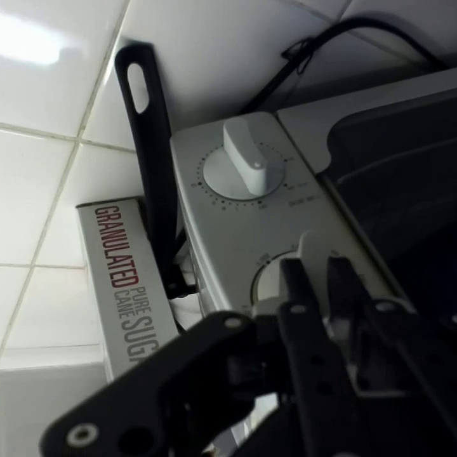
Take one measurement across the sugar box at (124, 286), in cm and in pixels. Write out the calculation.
Physical size ≈ 3.8 cm
Edge pixels: (94, 292), (160, 279)
Size in pixels = sqrt((160 - 94)^2 + (292 - 279)^2) = 67 px
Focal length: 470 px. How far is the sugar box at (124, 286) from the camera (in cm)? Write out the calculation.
Depth = focal length * physical size / size in pixels = 470 * 3.8 / 67 = 26.7 cm
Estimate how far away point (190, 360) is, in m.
0.10
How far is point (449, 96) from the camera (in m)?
0.28
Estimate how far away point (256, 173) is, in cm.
21.9
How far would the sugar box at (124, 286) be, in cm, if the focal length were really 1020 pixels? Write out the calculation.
Depth = focal length * physical size / size in pixels = 1020 * 3.8 / 67 = 57.9 cm
